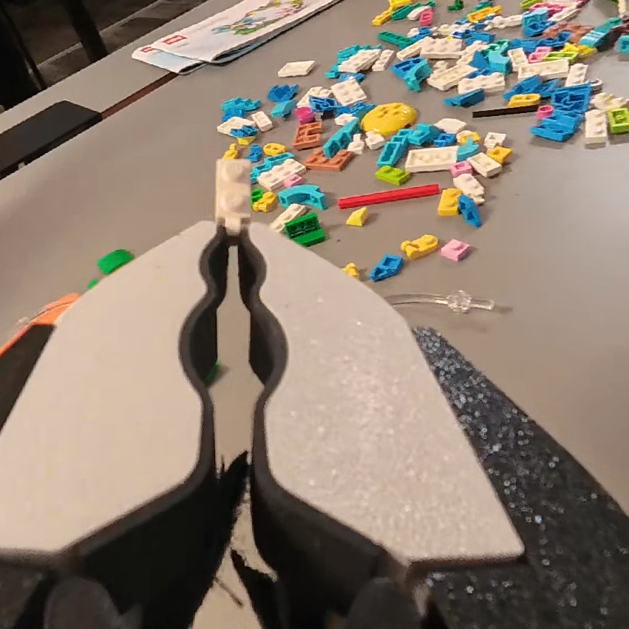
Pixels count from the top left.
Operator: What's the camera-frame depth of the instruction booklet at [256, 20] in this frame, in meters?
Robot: 0.547
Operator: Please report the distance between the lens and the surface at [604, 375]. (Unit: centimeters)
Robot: 20.0
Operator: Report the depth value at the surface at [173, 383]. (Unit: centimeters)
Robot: 8.3
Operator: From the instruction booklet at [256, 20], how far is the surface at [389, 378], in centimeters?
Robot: 54.7
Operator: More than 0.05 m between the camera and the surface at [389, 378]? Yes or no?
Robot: Yes
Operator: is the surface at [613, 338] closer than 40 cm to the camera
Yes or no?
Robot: Yes
